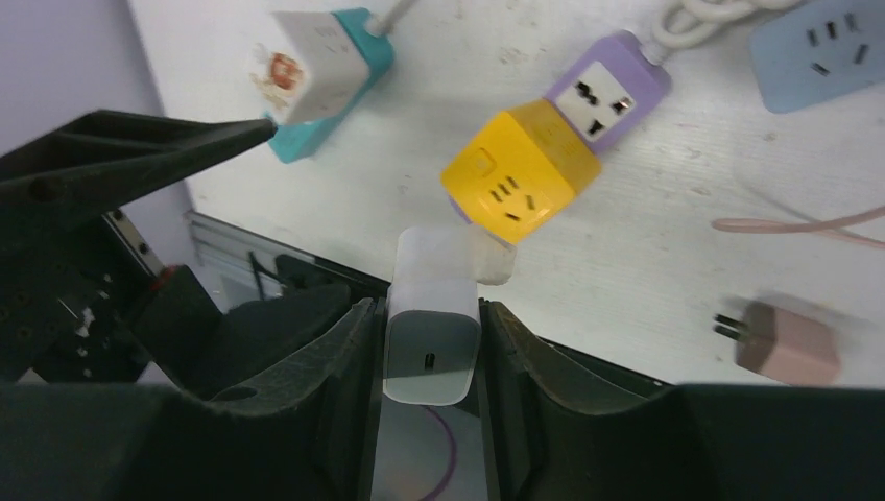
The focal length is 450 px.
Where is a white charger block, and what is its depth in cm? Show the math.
Position in the image: (308, 73)
Endpoints: (258, 94), (347, 35)
Size in the image = sqrt((347 - 258)**2 + (94 - 35)**2) = 107 px
True size ~ 7.4 cm
Distance = focal length * true size / size in the image = 450 * 7.4 / 107 = 31.1 cm
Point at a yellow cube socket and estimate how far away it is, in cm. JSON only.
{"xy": [526, 166], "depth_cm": 23.2}
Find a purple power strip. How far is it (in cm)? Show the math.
Position in the image: (613, 88)
Endpoints: (581, 58), (638, 122)
Size in the image = sqrt((638 - 581)**2 + (122 - 58)**2) = 86 px
True size ~ 4.8 cm
Distance = focal length * true size / size in the image = 450 * 4.8 / 86 = 25.1 cm
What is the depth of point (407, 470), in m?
0.491
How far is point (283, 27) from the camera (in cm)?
28.4
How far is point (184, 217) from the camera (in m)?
0.648
